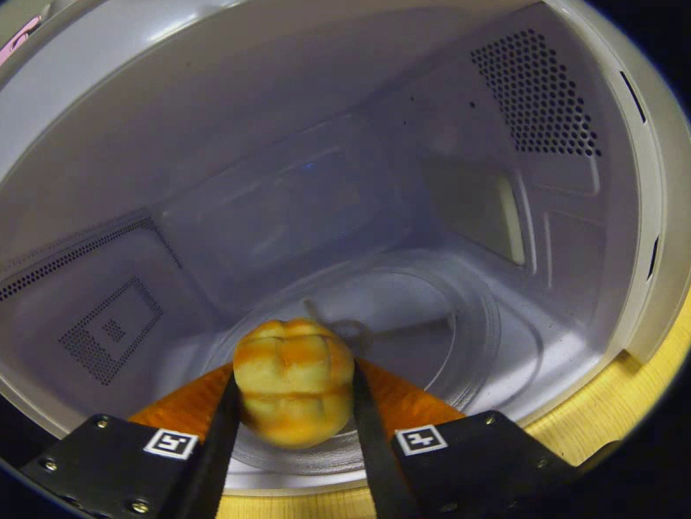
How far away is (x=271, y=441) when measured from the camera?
0.098m

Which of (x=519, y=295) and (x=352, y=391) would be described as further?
(x=519, y=295)

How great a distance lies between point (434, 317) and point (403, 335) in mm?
23

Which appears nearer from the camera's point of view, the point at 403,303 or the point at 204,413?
the point at 204,413

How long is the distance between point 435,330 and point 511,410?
76 mm

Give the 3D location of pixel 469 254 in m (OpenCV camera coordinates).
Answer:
(0.088, -0.004, 0.189)

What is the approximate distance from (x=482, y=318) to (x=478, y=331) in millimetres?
10

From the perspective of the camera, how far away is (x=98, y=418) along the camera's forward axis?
0.052 meters

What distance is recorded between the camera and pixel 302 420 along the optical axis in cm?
9.9

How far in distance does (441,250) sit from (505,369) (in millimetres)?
126

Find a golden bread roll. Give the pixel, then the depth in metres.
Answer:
[294, 392], 0.105 metres

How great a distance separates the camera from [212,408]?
0.086 metres

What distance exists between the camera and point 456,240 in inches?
8.04

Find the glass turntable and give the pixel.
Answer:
(473,335)

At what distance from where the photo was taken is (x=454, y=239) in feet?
0.677

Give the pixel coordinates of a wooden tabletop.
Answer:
(614, 406)

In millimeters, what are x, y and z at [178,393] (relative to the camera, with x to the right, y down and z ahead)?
(-66, 65, 91)

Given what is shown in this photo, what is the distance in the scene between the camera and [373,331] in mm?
184

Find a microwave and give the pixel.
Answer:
(219, 72)

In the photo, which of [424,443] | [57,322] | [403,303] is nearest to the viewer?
[424,443]

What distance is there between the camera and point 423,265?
21.6cm
